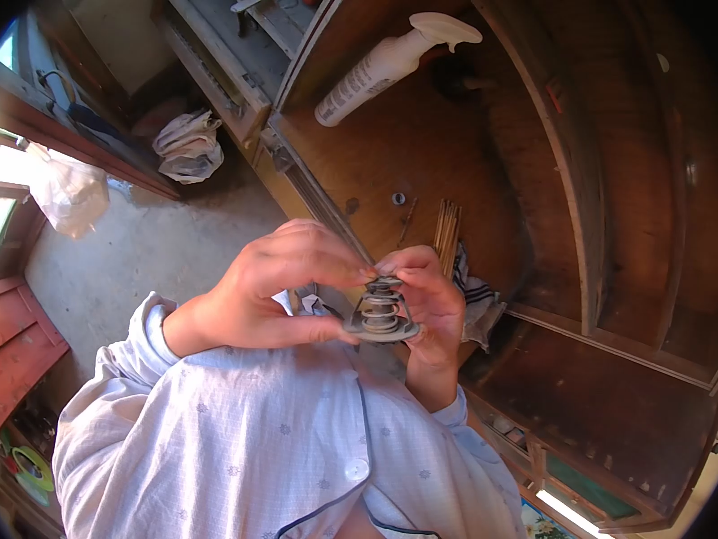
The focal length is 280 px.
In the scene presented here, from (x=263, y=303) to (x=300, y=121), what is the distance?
41.9 centimetres

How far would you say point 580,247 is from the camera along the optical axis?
1.349ft

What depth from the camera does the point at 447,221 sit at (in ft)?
2.07

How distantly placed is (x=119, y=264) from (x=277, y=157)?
1.05 m

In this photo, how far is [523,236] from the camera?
795 millimetres

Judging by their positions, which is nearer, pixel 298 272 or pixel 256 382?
pixel 298 272

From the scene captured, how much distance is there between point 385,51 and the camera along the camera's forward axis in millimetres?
250

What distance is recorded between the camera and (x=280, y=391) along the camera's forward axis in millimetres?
183

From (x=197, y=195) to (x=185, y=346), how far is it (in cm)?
120.3

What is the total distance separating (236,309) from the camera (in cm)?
16.5

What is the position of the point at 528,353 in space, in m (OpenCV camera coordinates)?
(0.516, 0.247, 0.690)

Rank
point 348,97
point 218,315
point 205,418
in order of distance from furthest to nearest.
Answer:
point 348,97, point 218,315, point 205,418

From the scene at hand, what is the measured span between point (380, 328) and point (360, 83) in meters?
0.33

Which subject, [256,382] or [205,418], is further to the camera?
[256,382]

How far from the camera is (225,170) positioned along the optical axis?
1183 millimetres

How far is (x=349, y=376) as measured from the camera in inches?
9.60

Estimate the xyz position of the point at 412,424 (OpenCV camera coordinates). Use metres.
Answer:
(0.046, 0.131, 0.204)

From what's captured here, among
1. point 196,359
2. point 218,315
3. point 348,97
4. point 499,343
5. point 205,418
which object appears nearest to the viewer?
point 205,418

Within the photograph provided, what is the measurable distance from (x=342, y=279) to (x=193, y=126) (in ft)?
3.26

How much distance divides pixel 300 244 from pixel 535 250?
35.94 inches

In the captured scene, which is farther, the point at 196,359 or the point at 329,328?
the point at 196,359

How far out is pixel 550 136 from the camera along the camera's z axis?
32.3 centimetres

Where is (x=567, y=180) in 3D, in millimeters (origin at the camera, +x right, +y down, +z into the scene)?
(355, -153, 349)
